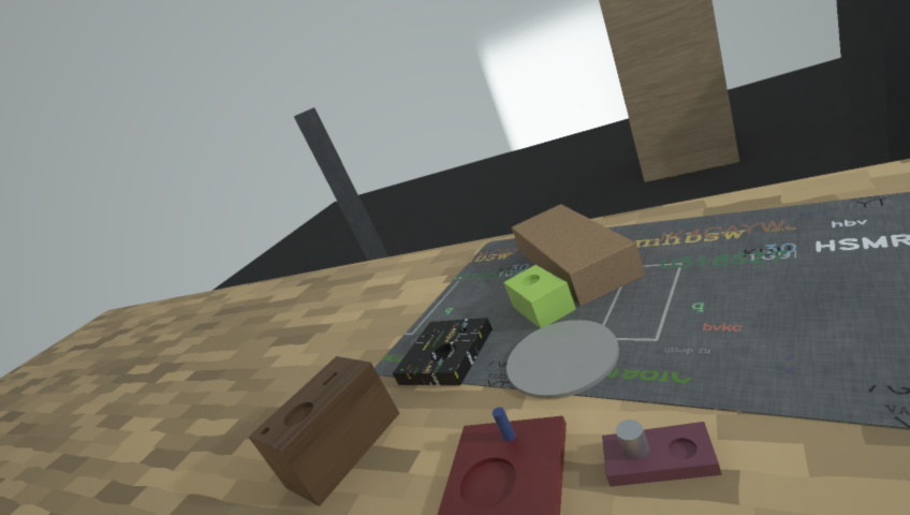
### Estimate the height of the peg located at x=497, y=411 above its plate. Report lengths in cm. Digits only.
2.4

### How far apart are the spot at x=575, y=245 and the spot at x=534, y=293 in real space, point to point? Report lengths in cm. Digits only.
8.0

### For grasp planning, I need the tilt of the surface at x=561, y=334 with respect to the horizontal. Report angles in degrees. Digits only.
0

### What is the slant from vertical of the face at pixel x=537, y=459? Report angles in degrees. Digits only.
90

